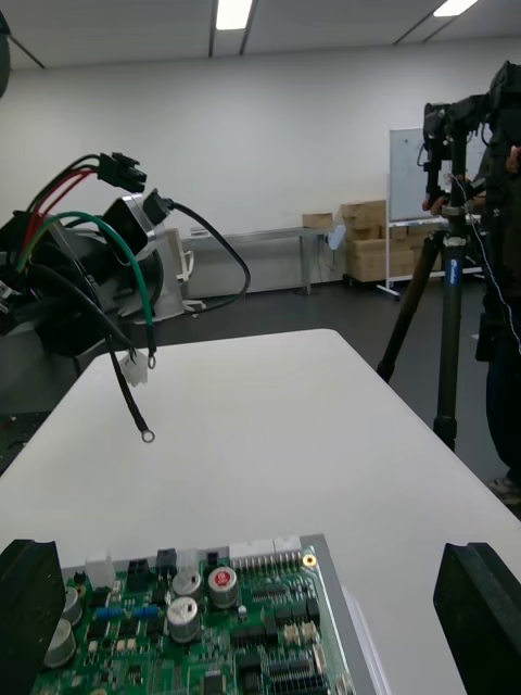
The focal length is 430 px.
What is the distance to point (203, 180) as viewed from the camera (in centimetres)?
465.5

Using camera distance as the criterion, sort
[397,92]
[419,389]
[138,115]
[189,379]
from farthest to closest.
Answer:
[397,92] > [138,115] > [419,389] > [189,379]

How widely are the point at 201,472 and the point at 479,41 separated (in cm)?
613.0

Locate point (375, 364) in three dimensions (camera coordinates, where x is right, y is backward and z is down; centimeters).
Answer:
(80.7, -285.9, 10.5)

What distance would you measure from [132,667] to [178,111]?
507.3 centimetres

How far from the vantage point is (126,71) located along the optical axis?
14.215ft

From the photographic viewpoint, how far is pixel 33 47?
12.598 ft

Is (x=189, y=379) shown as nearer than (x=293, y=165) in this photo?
Yes

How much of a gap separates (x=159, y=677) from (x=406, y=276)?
499.2 cm

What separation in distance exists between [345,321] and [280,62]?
2929 mm

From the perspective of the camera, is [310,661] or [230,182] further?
[230,182]

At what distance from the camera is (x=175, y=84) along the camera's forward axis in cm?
441.1

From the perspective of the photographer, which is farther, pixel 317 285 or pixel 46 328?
pixel 317 285

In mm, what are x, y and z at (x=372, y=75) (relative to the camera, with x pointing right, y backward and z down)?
(1304, -4654, -3013)

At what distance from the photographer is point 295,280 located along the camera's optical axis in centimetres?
506.8

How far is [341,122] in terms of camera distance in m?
4.697

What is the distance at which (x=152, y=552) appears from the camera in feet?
1.654

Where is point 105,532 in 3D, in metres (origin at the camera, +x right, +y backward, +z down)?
(-0.190, -0.542, 0.235)

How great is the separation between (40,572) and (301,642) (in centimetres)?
19.7

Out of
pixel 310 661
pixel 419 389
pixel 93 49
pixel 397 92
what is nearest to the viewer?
pixel 310 661

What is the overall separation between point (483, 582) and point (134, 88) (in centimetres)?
525.2

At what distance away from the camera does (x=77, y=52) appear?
4036 millimetres

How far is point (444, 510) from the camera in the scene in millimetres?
525
